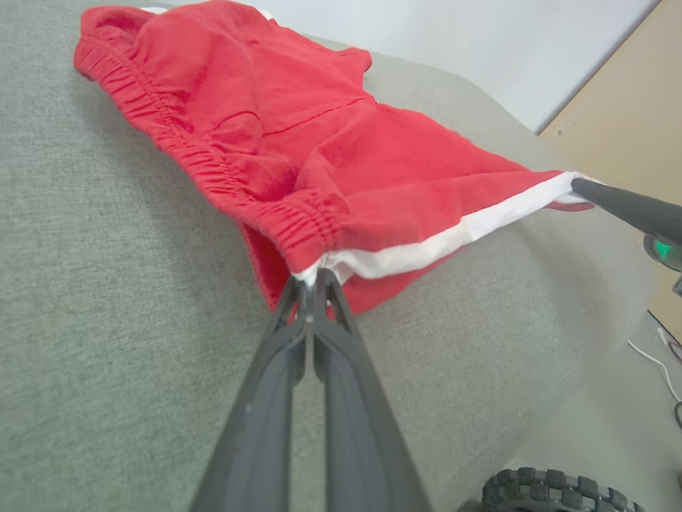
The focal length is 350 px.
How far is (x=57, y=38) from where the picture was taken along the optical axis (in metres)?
0.20

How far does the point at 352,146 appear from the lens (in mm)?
261

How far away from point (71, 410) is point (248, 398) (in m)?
0.09

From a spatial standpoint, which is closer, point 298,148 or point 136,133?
point 136,133

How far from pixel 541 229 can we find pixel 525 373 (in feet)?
0.64

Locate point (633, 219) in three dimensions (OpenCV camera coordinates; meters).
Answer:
(0.225, -0.028, 0.281)

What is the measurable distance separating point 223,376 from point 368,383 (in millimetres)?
90

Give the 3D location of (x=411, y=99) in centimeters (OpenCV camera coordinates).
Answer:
(8.6, -19.4, 44.3)

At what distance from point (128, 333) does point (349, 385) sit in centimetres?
10.2

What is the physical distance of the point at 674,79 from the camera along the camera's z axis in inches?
44.51

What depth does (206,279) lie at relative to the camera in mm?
154

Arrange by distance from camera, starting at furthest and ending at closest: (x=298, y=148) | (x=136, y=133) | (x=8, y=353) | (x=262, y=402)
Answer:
(x=298, y=148), (x=136, y=133), (x=8, y=353), (x=262, y=402)

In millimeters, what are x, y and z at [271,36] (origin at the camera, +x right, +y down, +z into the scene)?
(-63, -197, 307)

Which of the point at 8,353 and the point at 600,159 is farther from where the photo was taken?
the point at 600,159

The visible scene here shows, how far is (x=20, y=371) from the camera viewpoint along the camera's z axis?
4.00 inches

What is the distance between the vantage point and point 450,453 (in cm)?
17.9

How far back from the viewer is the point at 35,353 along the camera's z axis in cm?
10.6

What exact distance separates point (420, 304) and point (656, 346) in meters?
1.47

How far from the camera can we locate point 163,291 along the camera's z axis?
0.14 meters

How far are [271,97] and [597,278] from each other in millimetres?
375

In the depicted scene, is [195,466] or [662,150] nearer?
[195,466]

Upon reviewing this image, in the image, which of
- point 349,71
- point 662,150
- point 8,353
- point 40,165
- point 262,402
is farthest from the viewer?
point 662,150

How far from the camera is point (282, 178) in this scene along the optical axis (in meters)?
0.17
